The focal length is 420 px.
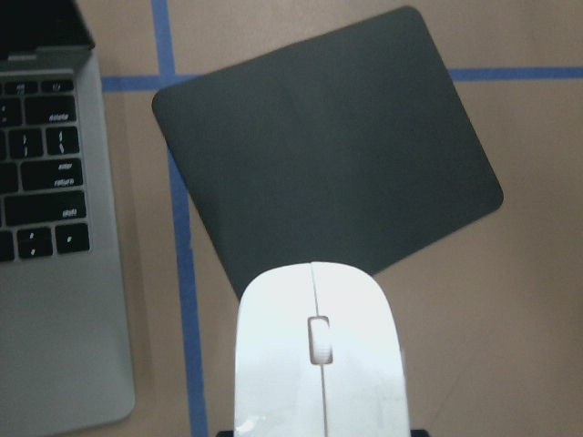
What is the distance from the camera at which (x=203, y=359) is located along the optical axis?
0.25 meters

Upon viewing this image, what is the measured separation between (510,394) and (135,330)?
25.0cm

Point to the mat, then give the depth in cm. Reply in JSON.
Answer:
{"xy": [328, 147], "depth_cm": 28.4}

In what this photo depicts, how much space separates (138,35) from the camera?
0.879ft

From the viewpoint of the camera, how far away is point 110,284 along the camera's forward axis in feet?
0.80

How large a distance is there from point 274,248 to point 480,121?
181 mm

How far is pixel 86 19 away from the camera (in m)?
0.26

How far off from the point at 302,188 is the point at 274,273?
0.493ft

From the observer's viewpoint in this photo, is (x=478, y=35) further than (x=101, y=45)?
Yes

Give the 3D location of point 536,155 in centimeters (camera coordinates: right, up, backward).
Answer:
(18.4, 4.9, -31.8)

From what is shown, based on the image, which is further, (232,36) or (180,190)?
(232,36)

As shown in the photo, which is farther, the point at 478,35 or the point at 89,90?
the point at 478,35

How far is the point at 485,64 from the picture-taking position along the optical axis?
1.048 feet

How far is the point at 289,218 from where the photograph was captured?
0.27 m

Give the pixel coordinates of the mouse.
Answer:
(318, 350)

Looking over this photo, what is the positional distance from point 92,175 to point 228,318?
0.12 meters

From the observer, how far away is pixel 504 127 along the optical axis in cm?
31.5

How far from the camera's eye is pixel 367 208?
284 mm

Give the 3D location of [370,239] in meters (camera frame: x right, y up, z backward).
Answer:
(0.052, -0.013, -0.281)
